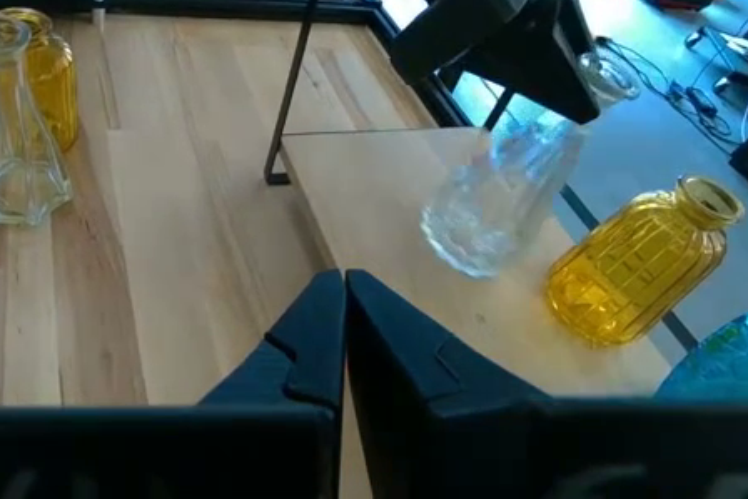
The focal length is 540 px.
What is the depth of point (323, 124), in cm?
50.4
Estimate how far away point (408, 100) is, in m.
0.565
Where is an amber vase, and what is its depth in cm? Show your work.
Position in the image: (621, 279)
Edges: (569, 326), (721, 187)
Size in the image = sqrt((721 - 569)**2 + (326 - 187)**2) = 206 px
Real size ~ 11.6 cm
Depth = focal length * real size / size in the image = 540 * 11.6 / 206 = 30.4 cm
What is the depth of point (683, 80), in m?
2.878
